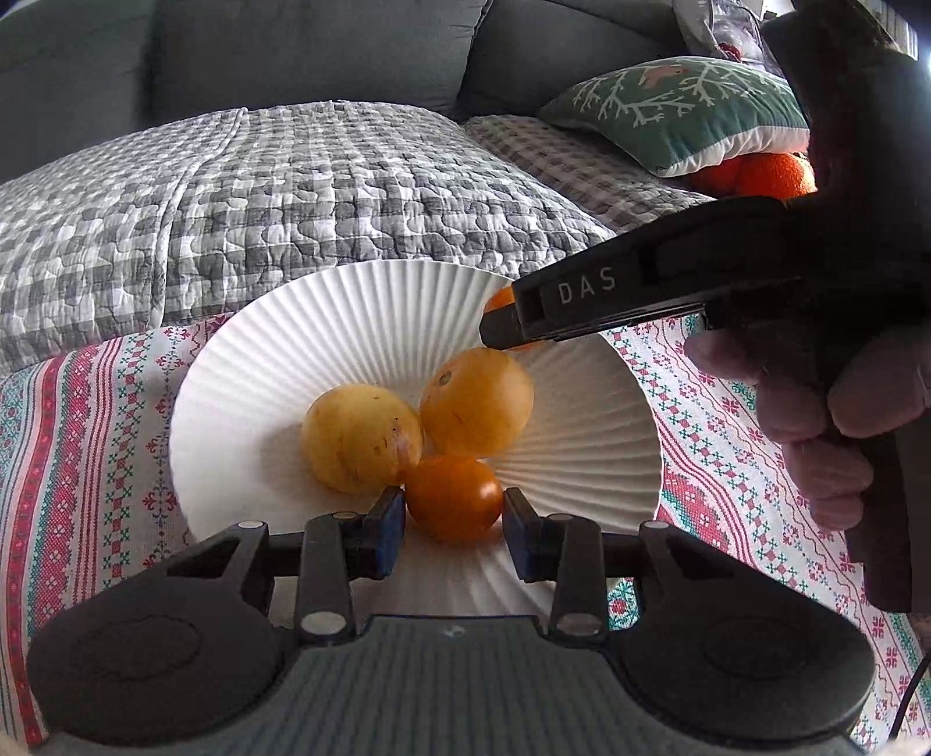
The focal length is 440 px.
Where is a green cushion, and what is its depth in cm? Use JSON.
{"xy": [675, 111], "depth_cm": 35.1}
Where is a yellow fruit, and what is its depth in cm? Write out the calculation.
Pixel: (361, 437)
Edge pixels: (301, 425), (421, 455)
Apparent size = sqrt((421 - 301)^2 + (455 - 425)^2) = 124 px
Physical size ≈ 4.8 cm
Depth = focal length * physical size / apparent size = 440 * 4.8 / 124 = 17.0 cm
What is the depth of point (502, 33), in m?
0.562
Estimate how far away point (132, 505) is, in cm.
15.2
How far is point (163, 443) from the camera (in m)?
0.175
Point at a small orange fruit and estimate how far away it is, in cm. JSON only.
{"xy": [454, 495], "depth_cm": 14.0}
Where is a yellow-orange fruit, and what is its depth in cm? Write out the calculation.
Pixel: (478, 402)
Edge pixels: (422, 397), (532, 408)
Apparent size = sqrt((532 - 422)^2 + (408 - 397)^2) = 111 px
Physical size ≈ 4.7 cm
Depth = focal length * physical size / apparent size = 440 * 4.7 / 111 = 18.6 cm
